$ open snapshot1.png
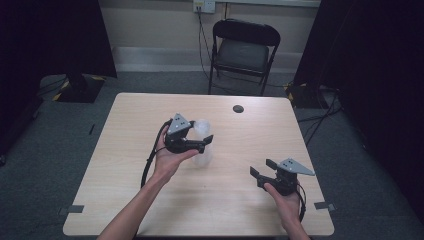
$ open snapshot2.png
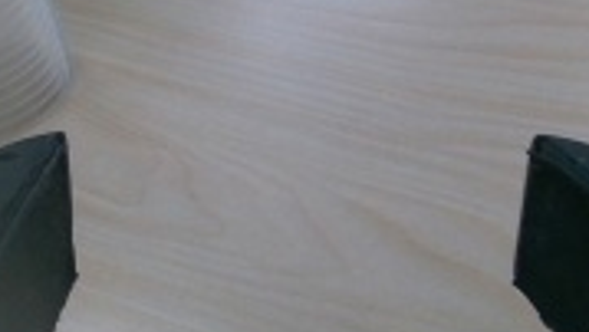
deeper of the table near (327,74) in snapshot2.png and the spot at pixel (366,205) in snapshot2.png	table near (327,74) in snapshot2.png
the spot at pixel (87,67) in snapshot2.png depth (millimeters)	281
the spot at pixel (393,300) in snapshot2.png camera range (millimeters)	194
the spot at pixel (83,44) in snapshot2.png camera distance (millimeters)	295
